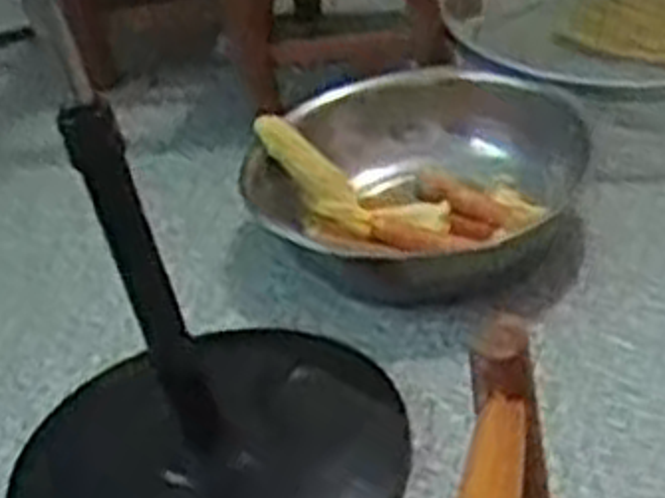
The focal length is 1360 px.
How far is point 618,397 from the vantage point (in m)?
1.235

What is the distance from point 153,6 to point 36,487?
651 mm

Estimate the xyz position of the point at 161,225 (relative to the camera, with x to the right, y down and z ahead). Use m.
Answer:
(-0.195, -0.028, 1.565)

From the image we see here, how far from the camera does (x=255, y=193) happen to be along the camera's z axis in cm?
146.5

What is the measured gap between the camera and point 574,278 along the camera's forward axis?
1349 millimetres

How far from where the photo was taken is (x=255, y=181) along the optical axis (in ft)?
4.796

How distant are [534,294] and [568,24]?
53.3cm

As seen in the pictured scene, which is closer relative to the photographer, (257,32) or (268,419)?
(268,419)

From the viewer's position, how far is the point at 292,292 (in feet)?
4.629

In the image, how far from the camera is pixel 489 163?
58.89 inches

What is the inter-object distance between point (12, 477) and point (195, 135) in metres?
0.583

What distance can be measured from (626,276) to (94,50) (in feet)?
2.660

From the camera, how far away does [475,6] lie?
1725mm

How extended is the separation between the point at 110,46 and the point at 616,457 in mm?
898

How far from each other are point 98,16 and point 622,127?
0.685 m

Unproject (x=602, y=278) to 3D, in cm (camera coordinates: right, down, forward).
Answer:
(27.2, 3.0, 135.5)

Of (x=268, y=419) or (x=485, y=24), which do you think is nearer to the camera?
(x=268, y=419)

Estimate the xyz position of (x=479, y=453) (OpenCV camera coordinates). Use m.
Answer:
(0.074, 0.103, 0.685)

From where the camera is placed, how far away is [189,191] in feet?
5.260

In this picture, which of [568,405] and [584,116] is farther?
[584,116]

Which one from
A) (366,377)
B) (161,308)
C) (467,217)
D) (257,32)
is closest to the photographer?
(161,308)

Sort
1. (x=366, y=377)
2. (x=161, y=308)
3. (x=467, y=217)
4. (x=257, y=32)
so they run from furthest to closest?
(x=257, y=32) > (x=467, y=217) > (x=366, y=377) > (x=161, y=308)

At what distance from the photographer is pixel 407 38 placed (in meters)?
1.590
